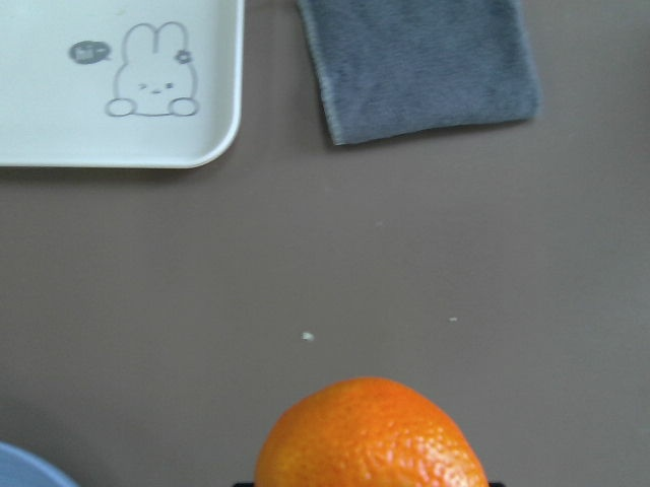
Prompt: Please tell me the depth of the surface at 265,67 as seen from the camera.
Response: 295 mm

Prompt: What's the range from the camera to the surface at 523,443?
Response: 257 mm

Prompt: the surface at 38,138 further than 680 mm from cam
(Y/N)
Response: N

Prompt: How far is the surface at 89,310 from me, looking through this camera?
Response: 288 mm

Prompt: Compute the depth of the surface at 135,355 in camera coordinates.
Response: 282 mm

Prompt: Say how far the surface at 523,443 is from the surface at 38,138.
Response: 346 mm

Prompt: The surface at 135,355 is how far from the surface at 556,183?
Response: 268 mm

